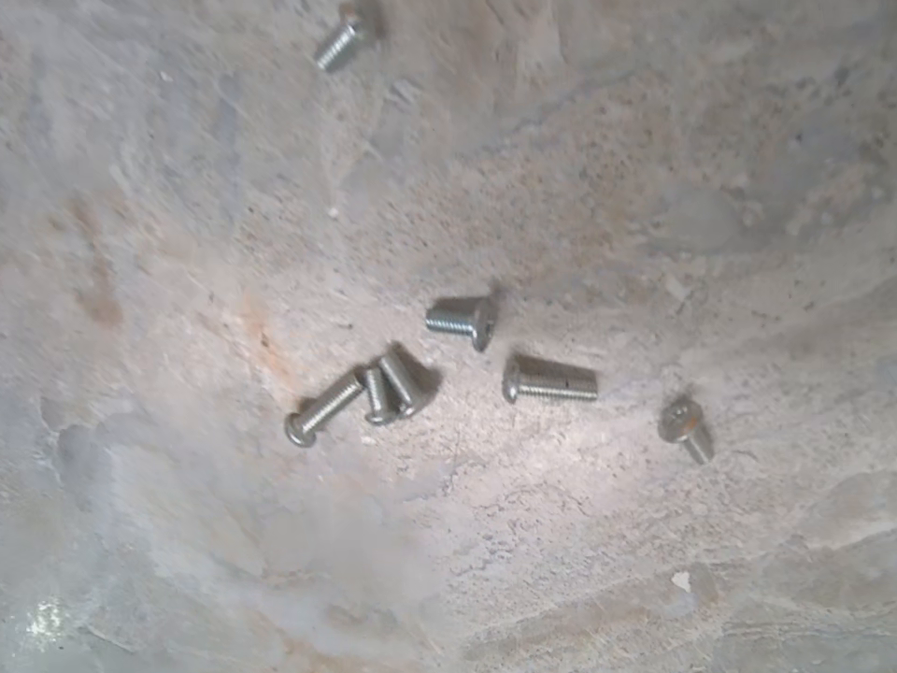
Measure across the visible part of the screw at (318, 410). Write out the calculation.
Physical size ~ 2.4 cm
Endpoints: (290, 440), (357, 372)
Size in pixels = sqrt((357 - 290)**2 + (440 - 372)**2) = 95 px
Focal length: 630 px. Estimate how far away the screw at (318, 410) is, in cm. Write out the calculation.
Distance = focal length * physical size / size in pixels = 630 * 2.4 / 95 = 15.9 cm
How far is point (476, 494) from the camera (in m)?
0.18
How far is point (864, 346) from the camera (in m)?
0.15
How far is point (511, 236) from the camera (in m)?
0.15
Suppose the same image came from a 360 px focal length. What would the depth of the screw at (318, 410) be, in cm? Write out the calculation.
Distance = focal length * physical size / size in pixels = 360 * 2.4 / 95 = 9.1 cm
